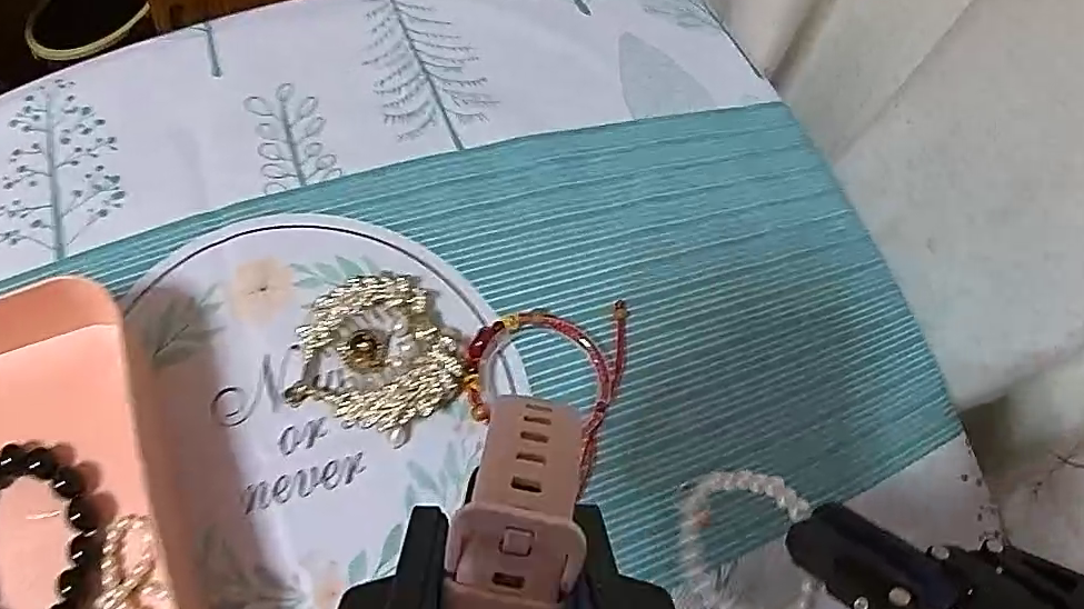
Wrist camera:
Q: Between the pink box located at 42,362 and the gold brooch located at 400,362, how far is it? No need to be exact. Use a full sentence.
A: A string stretched from the gold brooch located at 400,362 to the pink box located at 42,362 would measure 17 centimeters.
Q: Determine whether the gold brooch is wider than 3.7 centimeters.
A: Yes
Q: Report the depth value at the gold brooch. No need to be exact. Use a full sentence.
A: In this image, the depth of the gold brooch is roughly 29 centimeters.
